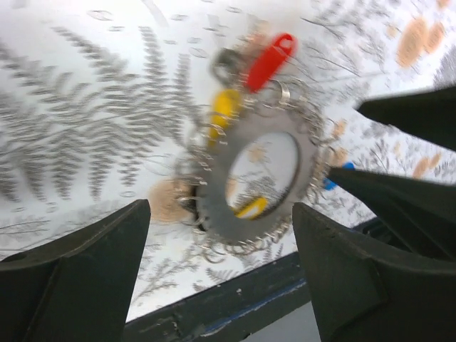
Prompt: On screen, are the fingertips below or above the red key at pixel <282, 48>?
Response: Below

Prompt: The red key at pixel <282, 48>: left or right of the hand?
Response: Right

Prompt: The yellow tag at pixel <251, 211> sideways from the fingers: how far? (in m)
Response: 0.028 m right

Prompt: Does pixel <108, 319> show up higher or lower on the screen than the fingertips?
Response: Lower

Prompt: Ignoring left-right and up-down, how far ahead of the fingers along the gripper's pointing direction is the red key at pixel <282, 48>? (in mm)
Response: 106 mm

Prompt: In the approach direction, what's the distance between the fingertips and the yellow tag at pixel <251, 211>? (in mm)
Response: 59 mm

